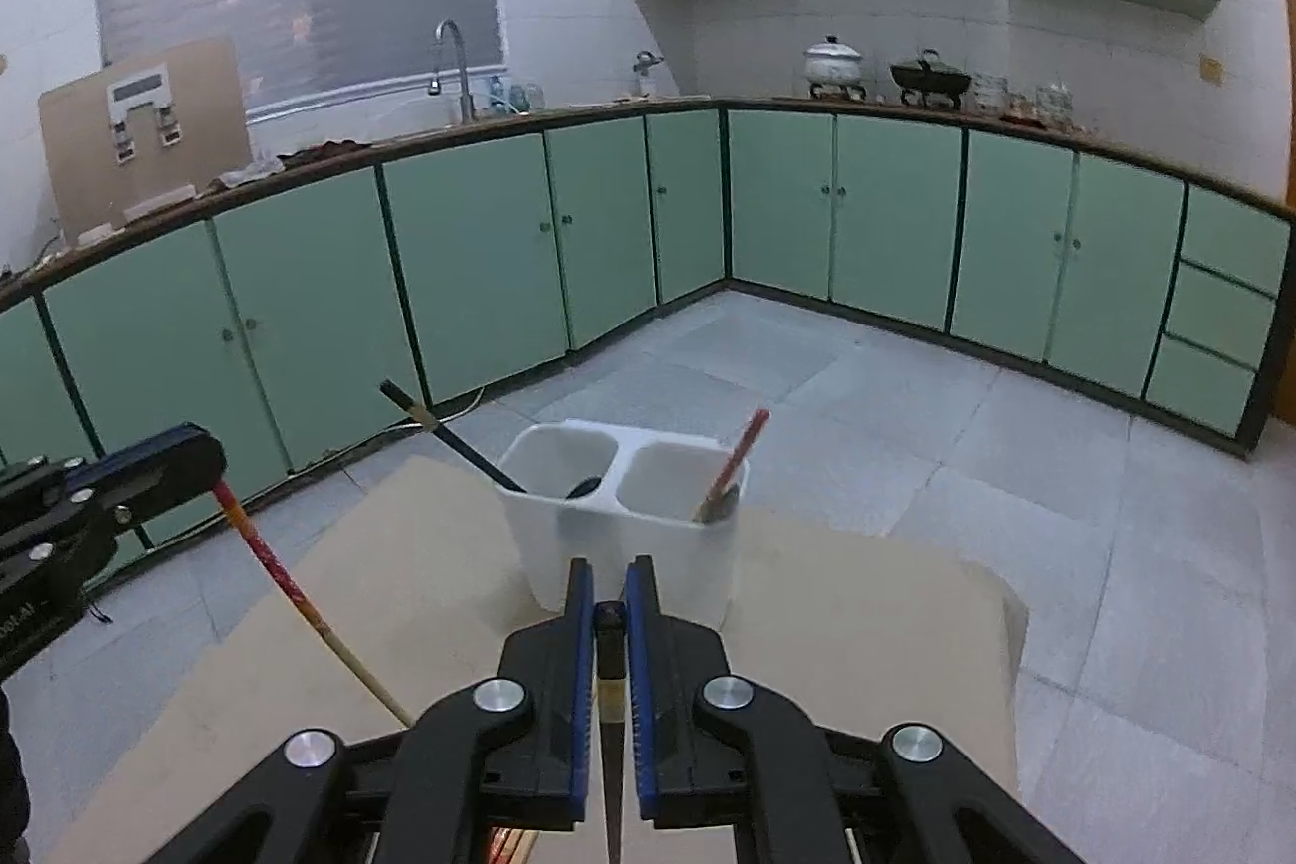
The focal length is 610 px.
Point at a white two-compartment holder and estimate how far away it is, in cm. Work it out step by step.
Location: (629, 528)
Endpoints: (503, 507), (737, 535)
Apparent span = sqrt((737 - 503)**2 + (535 - 507)**2) = 236 px
Physical span ~ 14.1 cm
Distance from the camera = focal length * physical span / apparent span = 610 * 14.1 / 236 = 36.4 cm
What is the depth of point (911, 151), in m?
1.631
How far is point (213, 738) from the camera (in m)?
0.321
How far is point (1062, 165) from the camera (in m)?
1.275
